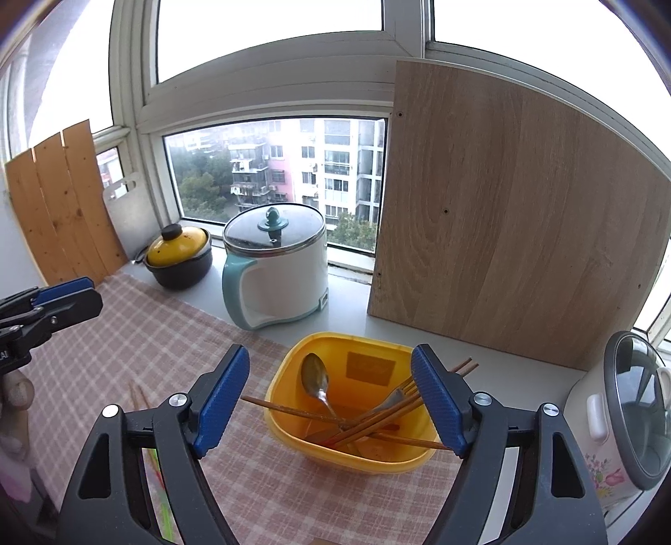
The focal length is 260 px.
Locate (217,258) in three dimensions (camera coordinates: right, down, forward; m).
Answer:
(-0.280, -0.050, 0.592)

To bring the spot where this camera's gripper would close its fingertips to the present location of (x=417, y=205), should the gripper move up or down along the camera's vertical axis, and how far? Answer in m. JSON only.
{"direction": "up", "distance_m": 0.138}

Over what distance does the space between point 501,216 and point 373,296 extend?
0.242 m

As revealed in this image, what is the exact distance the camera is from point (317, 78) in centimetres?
30.8

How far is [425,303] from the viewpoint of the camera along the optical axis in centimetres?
39.5

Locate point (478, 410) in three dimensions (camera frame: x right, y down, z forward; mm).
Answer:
(48, 43, 66)

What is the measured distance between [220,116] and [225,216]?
0.959 feet

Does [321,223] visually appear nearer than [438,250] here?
No

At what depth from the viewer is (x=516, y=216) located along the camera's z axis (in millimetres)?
274

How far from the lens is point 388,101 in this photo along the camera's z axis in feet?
0.980

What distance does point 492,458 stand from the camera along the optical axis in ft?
0.151

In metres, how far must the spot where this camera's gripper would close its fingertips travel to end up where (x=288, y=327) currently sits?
0.312

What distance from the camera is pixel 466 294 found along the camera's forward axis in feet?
1.173

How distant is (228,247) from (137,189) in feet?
1.678

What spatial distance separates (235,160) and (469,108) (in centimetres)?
51.0

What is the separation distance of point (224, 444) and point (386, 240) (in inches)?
14.49

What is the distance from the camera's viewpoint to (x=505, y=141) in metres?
0.237

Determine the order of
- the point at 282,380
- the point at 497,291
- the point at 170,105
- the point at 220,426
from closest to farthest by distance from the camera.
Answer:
1. the point at 220,426
2. the point at 282,380
3. the point at 497,291
4. the point at 170,105

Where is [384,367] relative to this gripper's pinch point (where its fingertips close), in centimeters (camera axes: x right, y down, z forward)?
(5.4, 5.4, 12.1)

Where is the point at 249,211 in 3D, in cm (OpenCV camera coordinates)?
(-14.9, -12.4, 44.5)

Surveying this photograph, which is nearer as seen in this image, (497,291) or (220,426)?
(220,426)

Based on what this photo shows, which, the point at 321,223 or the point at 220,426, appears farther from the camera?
the point at 321,223

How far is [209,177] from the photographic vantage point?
1.970 feet

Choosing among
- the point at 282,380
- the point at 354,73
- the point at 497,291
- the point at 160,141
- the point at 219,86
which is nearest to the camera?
the point at 282,380

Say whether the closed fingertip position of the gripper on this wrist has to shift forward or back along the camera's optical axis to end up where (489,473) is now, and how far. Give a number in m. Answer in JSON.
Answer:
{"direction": "back", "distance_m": 0.088}

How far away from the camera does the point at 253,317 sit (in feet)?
1.273
